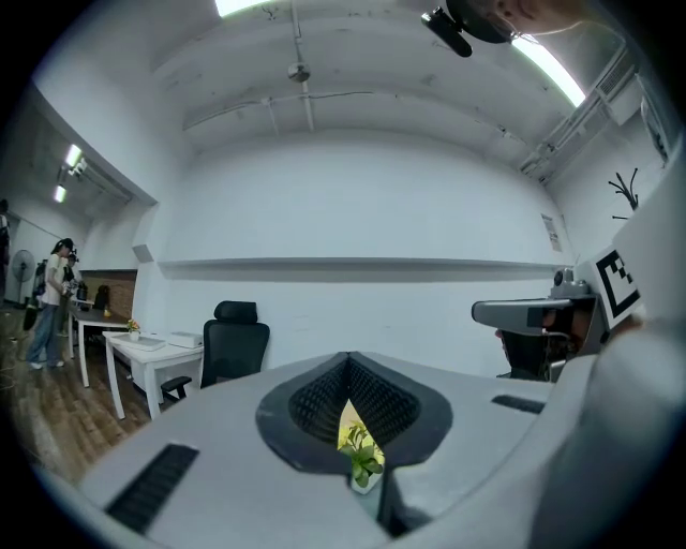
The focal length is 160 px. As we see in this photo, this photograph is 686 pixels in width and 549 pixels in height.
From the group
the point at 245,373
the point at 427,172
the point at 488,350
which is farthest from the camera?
the point at 427,172

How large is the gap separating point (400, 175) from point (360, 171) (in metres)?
0.389

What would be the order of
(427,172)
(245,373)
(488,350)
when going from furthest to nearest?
(427,172) → (488,350) → (245,373)

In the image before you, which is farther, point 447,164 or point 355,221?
point 447,164

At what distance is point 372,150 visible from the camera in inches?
58.15

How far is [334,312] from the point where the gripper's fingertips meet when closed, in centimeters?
112.1

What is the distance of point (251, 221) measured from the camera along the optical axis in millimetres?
1240

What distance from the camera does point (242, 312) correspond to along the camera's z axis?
109.3 centimetres

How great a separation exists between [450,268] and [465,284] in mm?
206

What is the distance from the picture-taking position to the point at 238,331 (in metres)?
1.044

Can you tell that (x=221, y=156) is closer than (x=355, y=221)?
No

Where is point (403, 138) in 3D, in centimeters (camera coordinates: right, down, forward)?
(71.1, -161.2, 156.0)

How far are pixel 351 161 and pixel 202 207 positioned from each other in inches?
62.89

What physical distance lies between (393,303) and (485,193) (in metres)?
1.697

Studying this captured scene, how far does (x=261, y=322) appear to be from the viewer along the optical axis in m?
1.174

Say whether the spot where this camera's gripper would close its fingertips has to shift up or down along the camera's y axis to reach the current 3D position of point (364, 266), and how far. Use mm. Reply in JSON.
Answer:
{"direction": "up", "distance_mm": 103}

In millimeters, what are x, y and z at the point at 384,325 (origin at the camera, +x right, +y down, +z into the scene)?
(302, 402, 1179)

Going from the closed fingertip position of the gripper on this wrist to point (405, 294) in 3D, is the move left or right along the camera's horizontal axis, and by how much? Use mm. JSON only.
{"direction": "right", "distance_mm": 480}

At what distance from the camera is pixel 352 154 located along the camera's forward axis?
57.01 inches

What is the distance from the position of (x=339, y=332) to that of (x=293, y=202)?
1.135 m

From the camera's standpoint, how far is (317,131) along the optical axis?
156.2cm

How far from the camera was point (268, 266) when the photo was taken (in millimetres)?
1283

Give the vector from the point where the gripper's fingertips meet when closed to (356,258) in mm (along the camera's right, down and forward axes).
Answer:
(82, -156, 1096)

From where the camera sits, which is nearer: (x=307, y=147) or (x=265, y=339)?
(x=265, y=339)

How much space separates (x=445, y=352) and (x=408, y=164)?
1808 mm

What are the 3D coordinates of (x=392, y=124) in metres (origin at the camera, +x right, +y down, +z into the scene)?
(0.581, -1.777, 1.503)

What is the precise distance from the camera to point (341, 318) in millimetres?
1189
